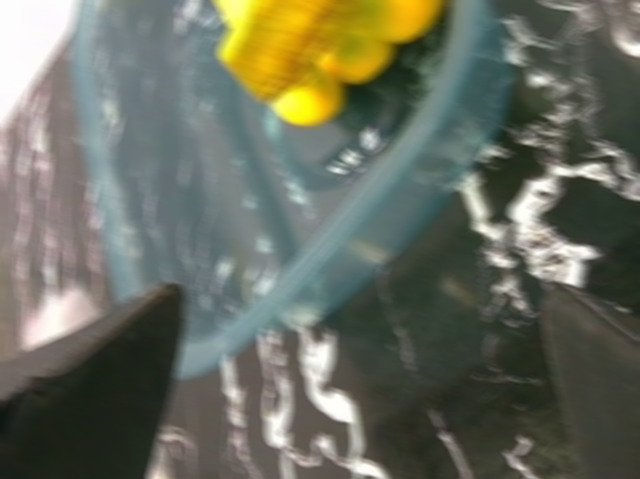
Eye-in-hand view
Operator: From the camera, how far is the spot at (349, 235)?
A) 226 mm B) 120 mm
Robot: A
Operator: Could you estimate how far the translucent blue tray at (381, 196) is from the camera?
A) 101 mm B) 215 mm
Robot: B
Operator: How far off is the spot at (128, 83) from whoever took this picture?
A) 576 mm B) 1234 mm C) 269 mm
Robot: A
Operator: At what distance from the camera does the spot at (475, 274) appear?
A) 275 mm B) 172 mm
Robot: A
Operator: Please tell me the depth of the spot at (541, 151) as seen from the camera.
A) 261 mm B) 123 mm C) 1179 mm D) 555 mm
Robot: A
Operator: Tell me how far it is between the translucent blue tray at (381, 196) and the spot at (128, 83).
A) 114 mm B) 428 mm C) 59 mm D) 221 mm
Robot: B
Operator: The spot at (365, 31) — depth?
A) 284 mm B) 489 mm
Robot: A
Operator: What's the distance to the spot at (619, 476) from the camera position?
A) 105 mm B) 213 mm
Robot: A
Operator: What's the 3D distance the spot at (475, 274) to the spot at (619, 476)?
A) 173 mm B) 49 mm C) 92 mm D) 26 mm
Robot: A
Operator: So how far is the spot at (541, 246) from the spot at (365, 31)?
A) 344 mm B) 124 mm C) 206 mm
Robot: B
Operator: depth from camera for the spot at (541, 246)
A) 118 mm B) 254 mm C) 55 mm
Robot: B
